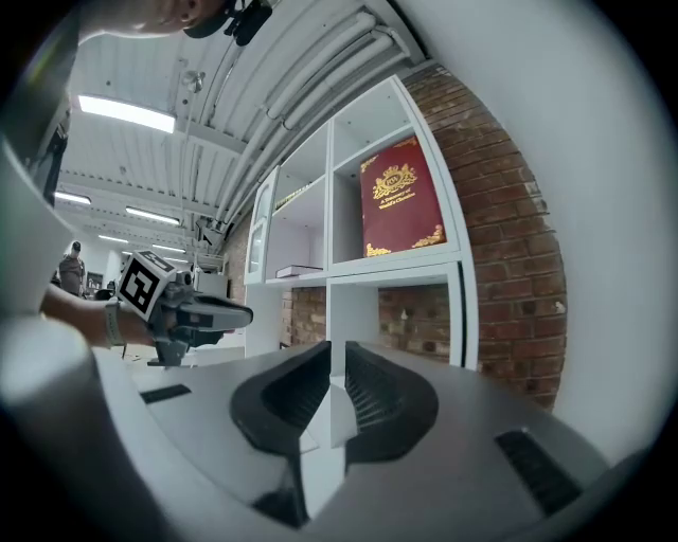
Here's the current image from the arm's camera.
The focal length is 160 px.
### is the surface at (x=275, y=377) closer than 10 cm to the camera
yes

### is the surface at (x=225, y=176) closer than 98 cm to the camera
no

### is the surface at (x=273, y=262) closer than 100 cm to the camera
yes

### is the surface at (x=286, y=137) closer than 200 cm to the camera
yes

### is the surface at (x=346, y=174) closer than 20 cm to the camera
no

